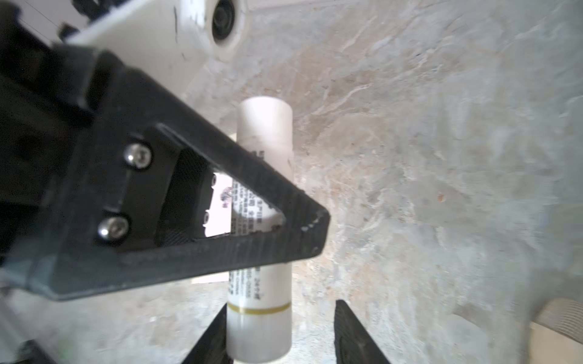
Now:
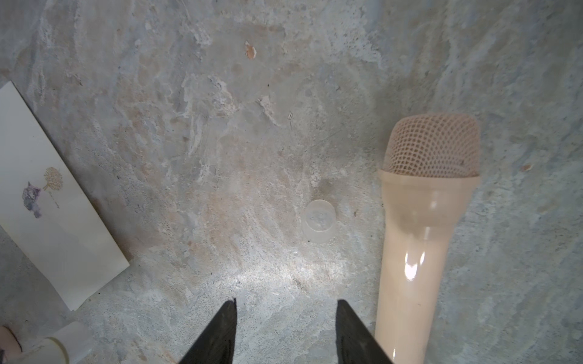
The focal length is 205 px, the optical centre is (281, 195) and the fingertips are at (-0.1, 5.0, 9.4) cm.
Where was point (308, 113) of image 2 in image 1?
[471, 253]
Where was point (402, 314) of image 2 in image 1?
out of view
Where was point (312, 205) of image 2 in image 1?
[453, 317]
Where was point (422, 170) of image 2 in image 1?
out of view
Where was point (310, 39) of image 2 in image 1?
[488, 213]
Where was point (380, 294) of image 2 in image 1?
out of view
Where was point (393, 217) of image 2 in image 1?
out of view
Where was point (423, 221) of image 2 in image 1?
out of view
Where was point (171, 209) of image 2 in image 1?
[327, 256]
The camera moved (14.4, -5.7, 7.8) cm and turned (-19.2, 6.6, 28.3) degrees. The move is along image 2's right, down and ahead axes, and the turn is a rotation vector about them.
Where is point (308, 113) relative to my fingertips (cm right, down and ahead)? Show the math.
Match in image 1: (471, 253)
Lens distortion: small
Corrected for the turn = (471, 253) rotated by (19.2, -6.6, -28.3) degrees = (426, 98)
Disparity in x = 426 - 308 = 118 px
Pixels from centre = 426 - 281 = 145 px
Depth = (focal length × move right - pixels from centre × move ahead) / disparity = (205 × 14.4 - 145 × 7.8) / 118 = (2952 - 1131) / 118 = 1821 / 118 = 15.4 cm
Right of the camera ≈ 2.0 cm
Down from the camera ≈ -5.8 cm
From the fingertips = (right, down, depth) - fingertips = (2.0, -5.8, 15.4) - (-0.1, 5.0, 9.4) = (2.1, -10.8, 6.0) cm
Is that point where the fingertips would close? no
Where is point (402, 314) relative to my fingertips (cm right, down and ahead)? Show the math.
Match in image 1: out of view, so can't triangulate
Depth ≈ 13.4 cm
Right of the camera ≈ 8.0 cm
Down from the camera ≈ 7.2 cm
From the fingertips = (right, down, depth) - fingertips = (8.0, 7.2, 13.4) - (-0.1, 5.0, 9.4) = (8.1, 2.2, 4.0) cm
Is that point where the fingertips would close? no
